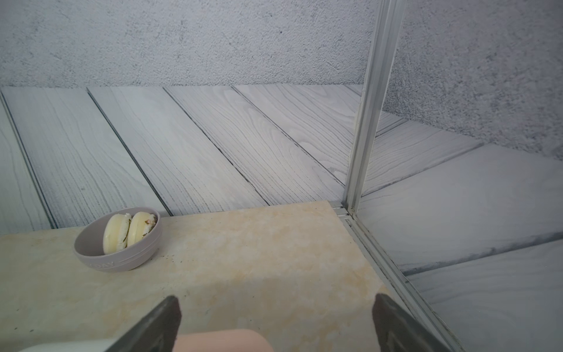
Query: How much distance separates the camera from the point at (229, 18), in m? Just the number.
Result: 0.379
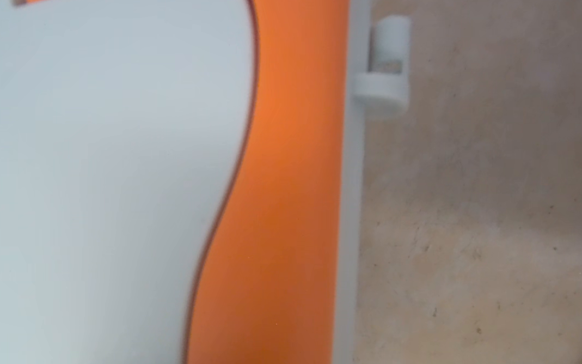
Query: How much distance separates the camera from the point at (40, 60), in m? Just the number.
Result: 0.081
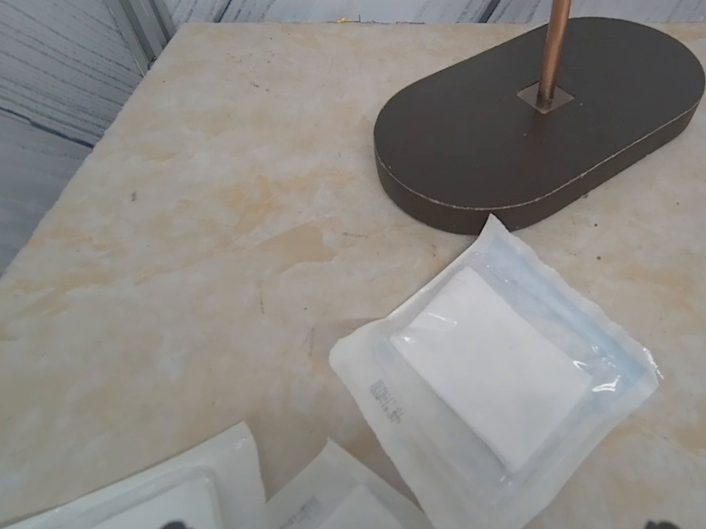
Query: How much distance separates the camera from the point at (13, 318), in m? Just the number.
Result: 0.233
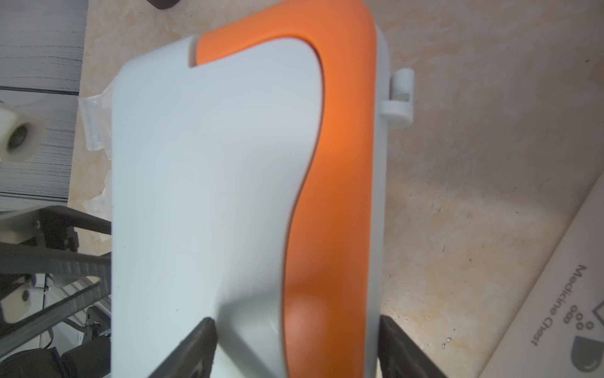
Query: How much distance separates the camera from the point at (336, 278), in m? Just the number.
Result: 0.070
